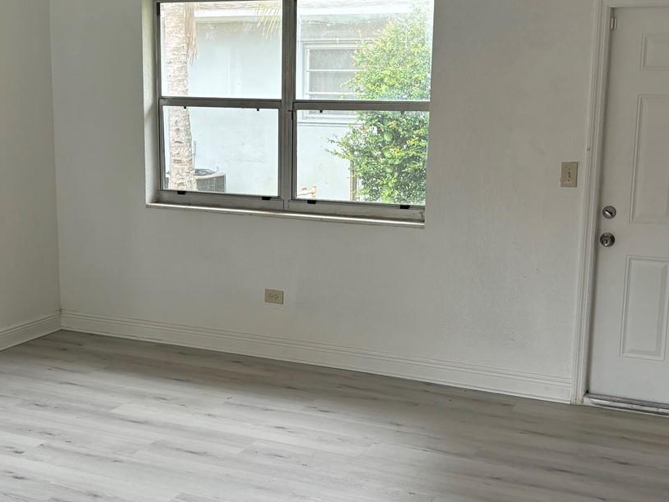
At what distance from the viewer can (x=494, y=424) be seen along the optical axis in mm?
4306

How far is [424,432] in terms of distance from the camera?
418 centimetres

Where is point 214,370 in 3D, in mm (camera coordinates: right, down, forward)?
(-673, 669, 5013)

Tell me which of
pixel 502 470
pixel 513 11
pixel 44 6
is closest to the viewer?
pixel 502 470

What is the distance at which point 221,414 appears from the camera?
14.3 ft

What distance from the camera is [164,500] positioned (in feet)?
11.2

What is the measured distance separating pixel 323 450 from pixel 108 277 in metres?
2.27

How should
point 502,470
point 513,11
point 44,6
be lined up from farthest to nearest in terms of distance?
point 44,6, point 513,11, point 502,470

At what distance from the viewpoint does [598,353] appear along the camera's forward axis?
4.60 metres

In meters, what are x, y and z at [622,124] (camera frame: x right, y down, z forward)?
(1.37, -0.60, 4.36)

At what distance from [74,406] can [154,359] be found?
2.74ft

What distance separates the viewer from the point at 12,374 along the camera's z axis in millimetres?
4863

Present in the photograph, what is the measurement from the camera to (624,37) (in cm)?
431

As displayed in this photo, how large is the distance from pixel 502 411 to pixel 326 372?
1042mm

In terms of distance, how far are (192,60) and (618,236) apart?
258 cm

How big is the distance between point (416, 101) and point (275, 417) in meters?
1.80

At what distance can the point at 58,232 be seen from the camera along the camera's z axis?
5.68m

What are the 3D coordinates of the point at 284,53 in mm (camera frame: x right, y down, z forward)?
(-282, -1099, 5001)

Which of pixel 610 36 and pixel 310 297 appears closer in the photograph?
pixel 610 36

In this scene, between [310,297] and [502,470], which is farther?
[310,297]

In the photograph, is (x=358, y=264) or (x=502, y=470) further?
(x=358, y=264)

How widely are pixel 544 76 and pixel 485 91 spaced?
0.98 feet

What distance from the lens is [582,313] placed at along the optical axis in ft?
14.9
